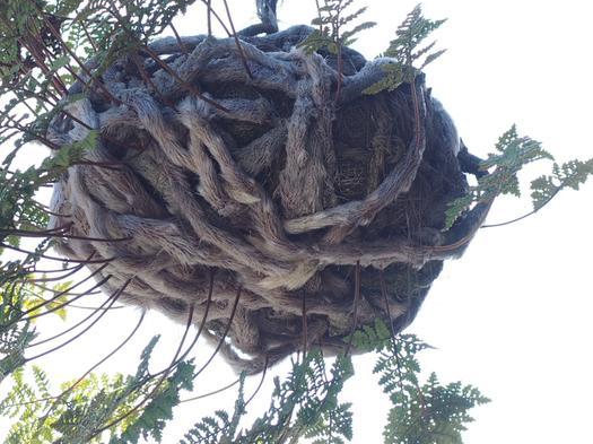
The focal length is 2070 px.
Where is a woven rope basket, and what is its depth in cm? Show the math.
Pixel: (263, 193)
Endpoints: (57, 140), (471, 222)
Span in the image = sqrt((471 - 57)^2 + (222 - 140)^2) = 422 px
Real span ≈ 21.6 cm
Depth = focal length * real span / span in the image = 2070 * 21.6 / 422 = 106.0 cm
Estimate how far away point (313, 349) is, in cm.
113.1
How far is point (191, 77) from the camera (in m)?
1.06
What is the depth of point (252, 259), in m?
1.05
